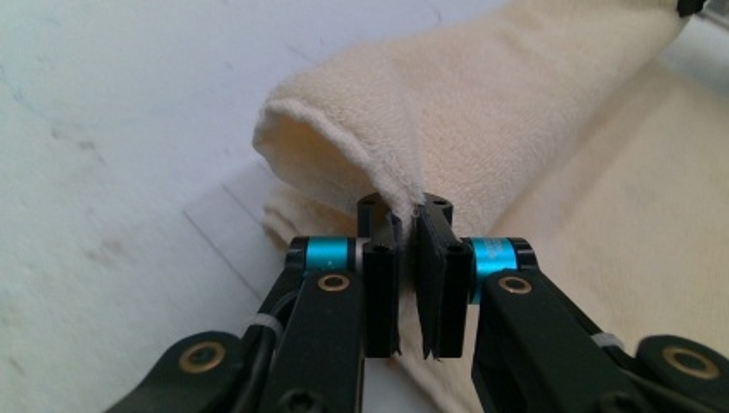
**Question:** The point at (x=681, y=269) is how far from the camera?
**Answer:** Maybe 189 millimeters.

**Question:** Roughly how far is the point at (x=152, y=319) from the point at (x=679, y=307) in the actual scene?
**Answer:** Close to 225 millimeters.

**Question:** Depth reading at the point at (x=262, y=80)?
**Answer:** The point at (x=262, y=80) sits about 207 millimeters away.

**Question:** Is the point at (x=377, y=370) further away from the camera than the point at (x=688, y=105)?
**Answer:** No

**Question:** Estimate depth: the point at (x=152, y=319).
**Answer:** About 123 millimeters from the camera.

